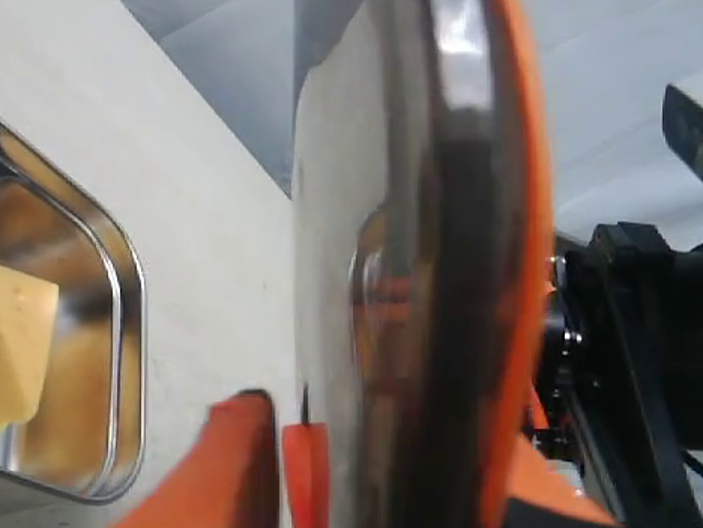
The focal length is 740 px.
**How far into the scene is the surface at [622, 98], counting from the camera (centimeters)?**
about 80.1 cm

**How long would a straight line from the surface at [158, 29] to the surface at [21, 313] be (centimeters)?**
about 48.0 cm

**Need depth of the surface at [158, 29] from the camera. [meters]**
about 0.722 m

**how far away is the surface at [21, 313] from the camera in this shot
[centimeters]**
about 31.5 cm

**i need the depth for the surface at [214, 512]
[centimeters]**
about 7.9 cm

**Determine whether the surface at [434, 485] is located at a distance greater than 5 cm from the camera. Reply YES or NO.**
YES

